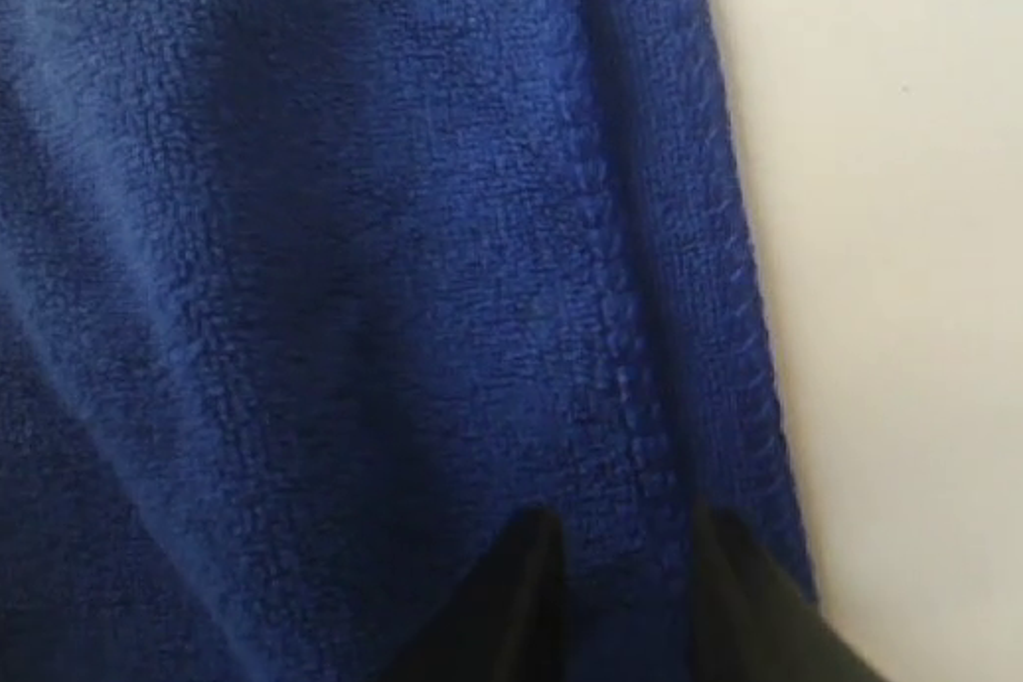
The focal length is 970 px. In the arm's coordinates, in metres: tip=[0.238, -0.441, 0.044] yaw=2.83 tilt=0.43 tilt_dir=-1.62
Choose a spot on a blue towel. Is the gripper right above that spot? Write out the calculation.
Blue towel: pixel (366, 259)
Where the gripper would land: (630, 565)
Error right in the picture ≈ -0.037 m
Error up in the picture ≈ 0.041 m
Picture right, in the arm's axes = (cos(yaw), sin(yaw)) = (cos(2.83), sin(2.83)) = (-0.952, 0.307)
Picture up, in the arm's axes = (-sin(yaw), cos(yaw)) = (-0.307, -0.952)
Move = error right * picture right + error up * picture up = -0.037 * (-0.952, 0.307) + 0.041 * (-0.307, -0.952) = (0.023, -0.050) m
New position = tip + move = (0.238, -0.441) + (0.023, -0.050) = (0.261, -0.491) m
Distance to move = sqrt(0.023^2 + (-0.050)^2) = 0.055 m
Lined up (within 0.02 m)? 0.055 >= 0.02, so no
